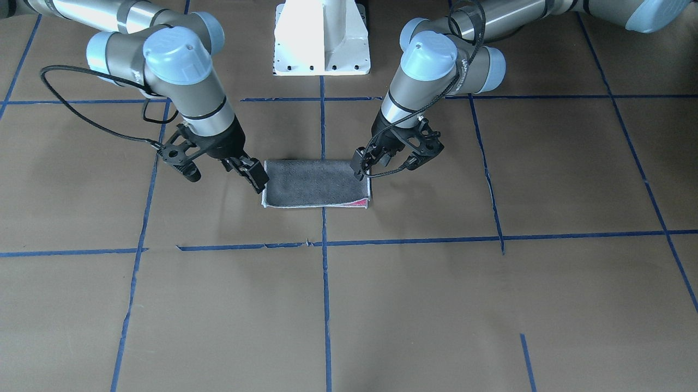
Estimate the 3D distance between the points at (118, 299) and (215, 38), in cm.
55.5
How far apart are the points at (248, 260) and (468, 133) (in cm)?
62.6
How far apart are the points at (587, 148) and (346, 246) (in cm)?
67.6
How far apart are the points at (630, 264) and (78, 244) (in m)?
1.216
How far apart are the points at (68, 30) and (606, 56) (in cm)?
154.7
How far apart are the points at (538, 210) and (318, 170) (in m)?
0.527
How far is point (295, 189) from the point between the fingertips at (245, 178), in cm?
14.2
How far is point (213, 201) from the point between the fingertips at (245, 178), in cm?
14.6
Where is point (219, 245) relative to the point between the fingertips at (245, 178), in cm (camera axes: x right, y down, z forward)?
-7.2, 14.3, 5.3
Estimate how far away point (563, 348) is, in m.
0.762
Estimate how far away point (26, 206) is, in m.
0.841
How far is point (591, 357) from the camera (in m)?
0.759
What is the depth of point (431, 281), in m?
0.809
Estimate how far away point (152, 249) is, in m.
0.813
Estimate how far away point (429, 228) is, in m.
0.862
